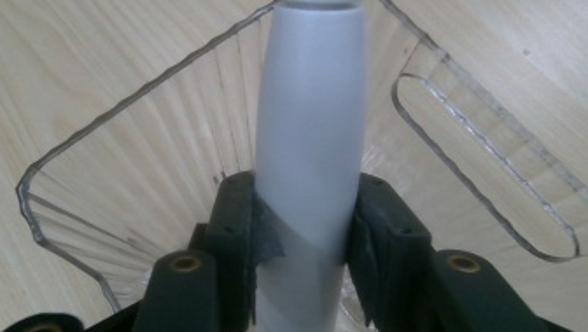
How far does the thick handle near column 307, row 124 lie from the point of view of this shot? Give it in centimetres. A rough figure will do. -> Roughly 8 cm
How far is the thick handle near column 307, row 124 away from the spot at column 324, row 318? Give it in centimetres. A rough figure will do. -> Roughly 5 cm
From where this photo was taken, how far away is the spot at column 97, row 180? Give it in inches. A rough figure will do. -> Roughly 7 in
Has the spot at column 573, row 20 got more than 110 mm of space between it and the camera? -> Yes
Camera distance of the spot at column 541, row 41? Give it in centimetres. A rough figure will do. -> Roughly 24 cm
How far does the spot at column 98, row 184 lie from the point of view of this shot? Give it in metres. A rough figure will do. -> Roughly 0.18 m
